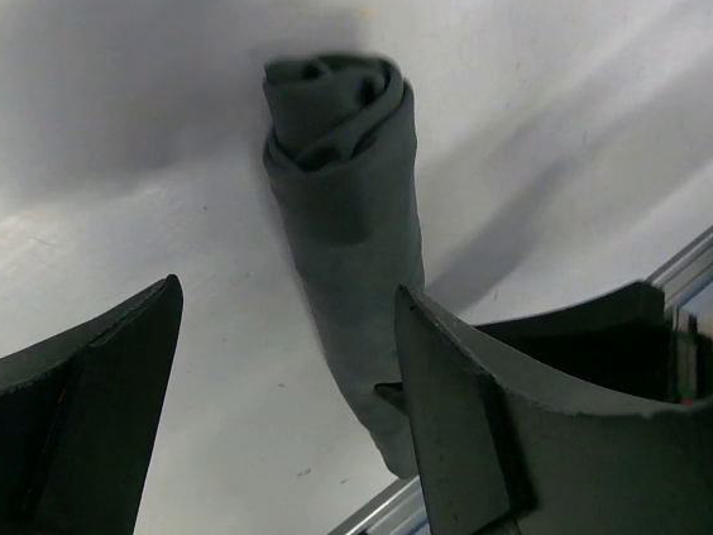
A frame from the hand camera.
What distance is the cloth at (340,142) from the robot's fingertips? It measures 0.054 m.
